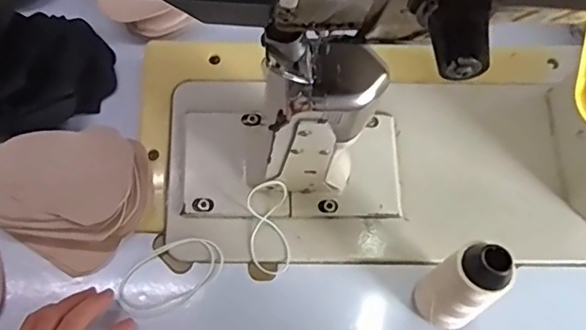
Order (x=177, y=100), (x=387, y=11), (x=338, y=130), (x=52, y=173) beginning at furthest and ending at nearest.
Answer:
1. (x=177, y=100)
2. (x=52, y=173)
3. (x=338, y=130)
4. (x=387, y=11)

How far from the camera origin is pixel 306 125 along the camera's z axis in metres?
0.37

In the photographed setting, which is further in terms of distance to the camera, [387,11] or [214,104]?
[214,104]

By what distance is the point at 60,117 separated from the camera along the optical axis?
51.8cm

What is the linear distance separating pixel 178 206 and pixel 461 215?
0.25m

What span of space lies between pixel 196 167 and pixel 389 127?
0.19 metres

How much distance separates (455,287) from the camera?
16.27 inches

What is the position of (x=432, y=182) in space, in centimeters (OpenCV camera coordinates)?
(12.8, 1.6, 52.0)

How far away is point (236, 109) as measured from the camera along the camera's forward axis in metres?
0.52

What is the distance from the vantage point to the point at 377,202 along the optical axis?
0.50 m

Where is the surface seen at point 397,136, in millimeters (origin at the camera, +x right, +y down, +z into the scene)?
(99, -27, 533)

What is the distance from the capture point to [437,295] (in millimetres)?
435

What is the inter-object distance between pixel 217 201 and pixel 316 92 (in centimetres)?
18.3

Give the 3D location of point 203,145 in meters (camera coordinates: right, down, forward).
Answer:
(-0.084, -0.018, 0.508)

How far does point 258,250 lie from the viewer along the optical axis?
0.48 meters

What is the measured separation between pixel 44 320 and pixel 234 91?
10.28 inches

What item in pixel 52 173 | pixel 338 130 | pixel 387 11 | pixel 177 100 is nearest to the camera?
pixel 387 11

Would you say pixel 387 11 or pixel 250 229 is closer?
pixel 387 11

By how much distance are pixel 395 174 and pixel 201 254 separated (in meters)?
0.19

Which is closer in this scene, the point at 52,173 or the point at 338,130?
the point at 338,130

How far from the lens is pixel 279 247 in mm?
486

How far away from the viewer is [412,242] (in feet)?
1.63

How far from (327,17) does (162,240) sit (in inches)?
11.56
